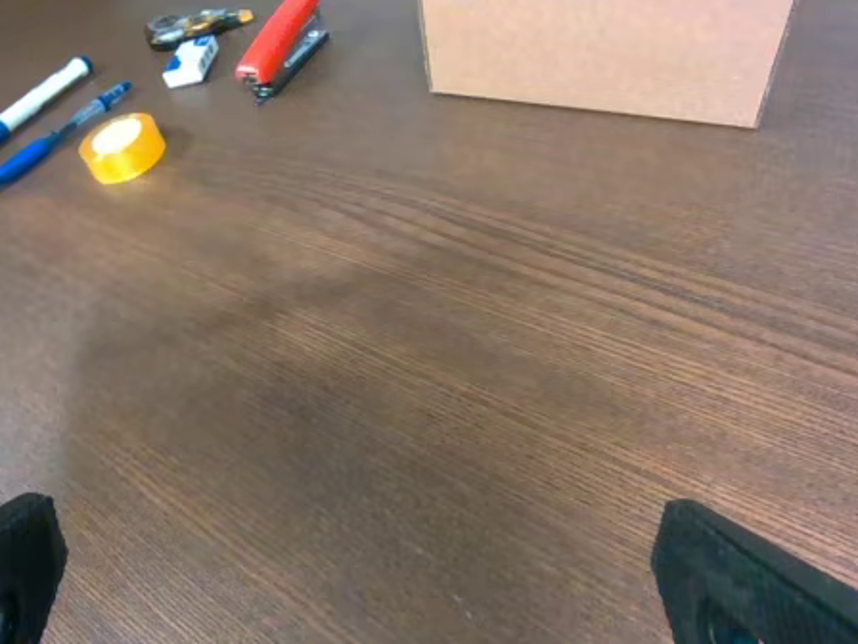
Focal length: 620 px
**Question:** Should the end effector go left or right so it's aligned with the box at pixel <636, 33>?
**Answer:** It's right for the box at pixel <636, 33>.

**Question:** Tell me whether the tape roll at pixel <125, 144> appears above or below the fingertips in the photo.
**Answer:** In the photo, the tape roll at pixel <125, 144> is above the fingertips.

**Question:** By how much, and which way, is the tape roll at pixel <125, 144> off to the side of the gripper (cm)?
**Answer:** Roughly 16.0cm left for the tape roll at pixel <125, 144>.

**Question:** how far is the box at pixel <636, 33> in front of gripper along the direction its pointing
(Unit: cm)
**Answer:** Roughly 27.9cm ahead of the tips.

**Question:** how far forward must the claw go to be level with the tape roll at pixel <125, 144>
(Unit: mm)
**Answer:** Still 348mm.

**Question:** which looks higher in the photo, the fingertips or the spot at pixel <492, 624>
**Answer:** The fingertips are higher in the photo.

